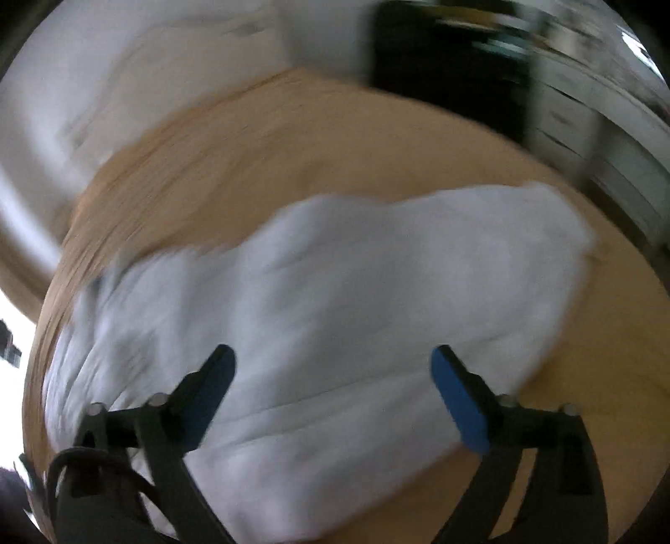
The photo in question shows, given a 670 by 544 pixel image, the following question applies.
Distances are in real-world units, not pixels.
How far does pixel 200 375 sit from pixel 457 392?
0.325 ft

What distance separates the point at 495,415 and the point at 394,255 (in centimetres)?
17.8

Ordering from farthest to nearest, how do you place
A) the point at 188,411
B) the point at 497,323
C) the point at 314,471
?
the point at 497,323
the point at 314,471
the point at 188,411

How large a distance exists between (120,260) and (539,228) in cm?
62.1

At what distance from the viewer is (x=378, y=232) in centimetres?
23.6

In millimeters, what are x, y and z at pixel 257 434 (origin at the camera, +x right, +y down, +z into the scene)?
(-53, 113, 154)

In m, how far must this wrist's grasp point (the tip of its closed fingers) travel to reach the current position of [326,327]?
0.059

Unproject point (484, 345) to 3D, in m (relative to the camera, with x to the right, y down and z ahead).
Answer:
(0.122, 0.055, 0.175)

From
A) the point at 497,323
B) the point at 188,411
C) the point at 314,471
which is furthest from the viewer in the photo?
the point at 497,323

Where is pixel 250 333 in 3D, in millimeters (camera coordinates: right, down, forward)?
(-68, 48, 204)

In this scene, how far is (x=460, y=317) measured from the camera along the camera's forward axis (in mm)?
190

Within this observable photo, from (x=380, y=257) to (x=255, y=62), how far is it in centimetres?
171.3

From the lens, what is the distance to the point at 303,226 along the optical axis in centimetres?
22.8

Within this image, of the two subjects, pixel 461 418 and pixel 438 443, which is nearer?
pixel 461 418

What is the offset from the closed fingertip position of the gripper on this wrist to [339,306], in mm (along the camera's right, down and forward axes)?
(5, -14, 68)

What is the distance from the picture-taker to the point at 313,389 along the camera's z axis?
16.9 cm

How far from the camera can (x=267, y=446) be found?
0.471 feet

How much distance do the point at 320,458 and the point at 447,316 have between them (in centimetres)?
14.3

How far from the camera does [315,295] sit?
0.649ft

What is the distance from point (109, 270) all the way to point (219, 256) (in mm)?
280

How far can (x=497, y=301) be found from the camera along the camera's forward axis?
0.188 meters

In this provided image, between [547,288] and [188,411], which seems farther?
[547,288]

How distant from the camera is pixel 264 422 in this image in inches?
6.21

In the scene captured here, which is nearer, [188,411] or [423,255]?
[188,411]

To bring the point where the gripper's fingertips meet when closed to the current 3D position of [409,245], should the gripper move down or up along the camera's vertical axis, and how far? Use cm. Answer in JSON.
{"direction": "up", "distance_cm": 6.5}

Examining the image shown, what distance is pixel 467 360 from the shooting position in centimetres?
17.2

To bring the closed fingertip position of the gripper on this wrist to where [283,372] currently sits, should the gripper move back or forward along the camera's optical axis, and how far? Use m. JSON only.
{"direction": "forward", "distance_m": 0.045}
